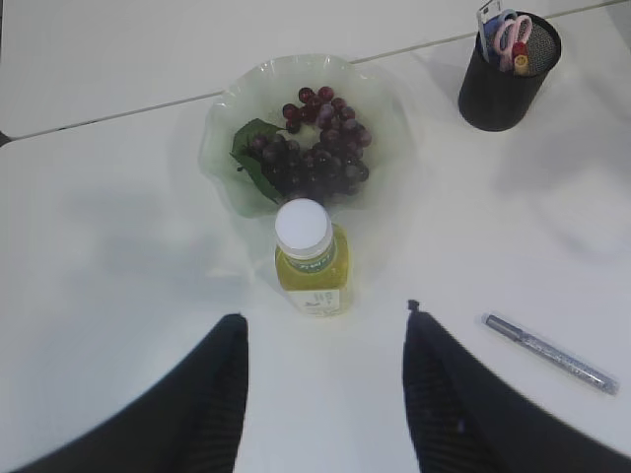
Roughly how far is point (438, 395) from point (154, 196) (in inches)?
21.40

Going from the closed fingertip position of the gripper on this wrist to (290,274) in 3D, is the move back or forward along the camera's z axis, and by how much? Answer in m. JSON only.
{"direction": "forward", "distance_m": 0.267}

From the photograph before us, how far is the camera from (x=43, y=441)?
494mm

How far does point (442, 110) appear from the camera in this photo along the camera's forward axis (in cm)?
59.2

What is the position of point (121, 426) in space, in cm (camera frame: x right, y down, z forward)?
(-2.9, 3.0, 7.2)

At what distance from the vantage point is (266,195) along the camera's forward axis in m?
0.529

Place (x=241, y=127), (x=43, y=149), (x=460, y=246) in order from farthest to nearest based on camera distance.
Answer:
(x=43, y=149) → (x=241, y=127) → (x=460, y=246)

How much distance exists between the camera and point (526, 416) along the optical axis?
0.248 feet

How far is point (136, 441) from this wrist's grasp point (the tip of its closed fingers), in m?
0.059

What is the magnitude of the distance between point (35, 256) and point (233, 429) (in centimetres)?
56.1

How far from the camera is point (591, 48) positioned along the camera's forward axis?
0.606 m

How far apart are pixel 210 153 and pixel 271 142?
0.247 ft

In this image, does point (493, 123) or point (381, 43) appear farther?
point (381, 43)

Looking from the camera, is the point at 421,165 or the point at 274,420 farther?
the point at 421,165

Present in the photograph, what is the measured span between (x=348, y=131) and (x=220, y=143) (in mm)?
146

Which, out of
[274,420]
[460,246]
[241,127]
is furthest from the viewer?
[241,127]

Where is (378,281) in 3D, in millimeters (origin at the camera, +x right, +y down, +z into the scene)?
(66, 65, 521)

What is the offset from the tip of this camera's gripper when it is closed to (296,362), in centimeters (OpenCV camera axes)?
(-2.3, 11.3, 37.7)

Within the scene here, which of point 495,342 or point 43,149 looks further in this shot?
point 43,149

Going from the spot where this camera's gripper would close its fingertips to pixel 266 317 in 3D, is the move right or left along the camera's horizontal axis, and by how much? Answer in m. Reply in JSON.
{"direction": "left", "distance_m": 0.055}

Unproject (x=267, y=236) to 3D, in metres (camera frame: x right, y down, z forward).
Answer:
(-0.056, 0.017, 0.552)

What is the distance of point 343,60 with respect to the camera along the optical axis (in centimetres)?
57.4

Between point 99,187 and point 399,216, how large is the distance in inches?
14.37

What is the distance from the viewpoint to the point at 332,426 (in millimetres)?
472

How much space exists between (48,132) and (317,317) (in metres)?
0.430

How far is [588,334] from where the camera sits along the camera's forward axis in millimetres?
481

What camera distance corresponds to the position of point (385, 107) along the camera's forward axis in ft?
1.820
